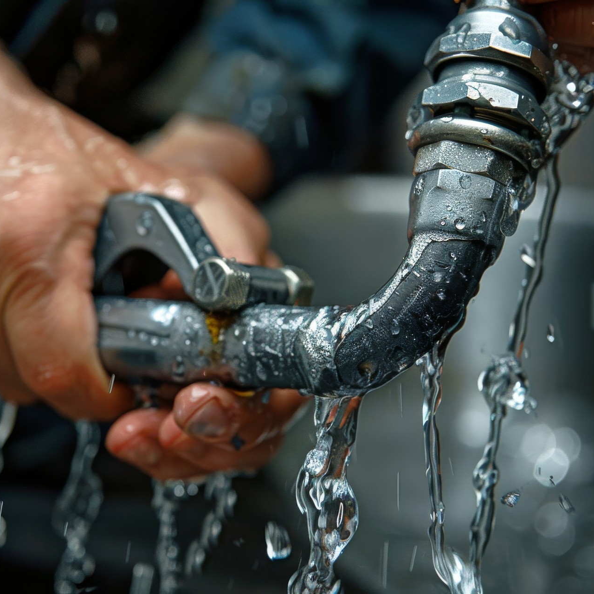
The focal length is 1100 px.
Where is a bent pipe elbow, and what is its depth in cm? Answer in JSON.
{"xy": [327, 331], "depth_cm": 31.6}
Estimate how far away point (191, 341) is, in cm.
35.5
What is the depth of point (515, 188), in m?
0.301
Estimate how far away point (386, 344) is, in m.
0.308
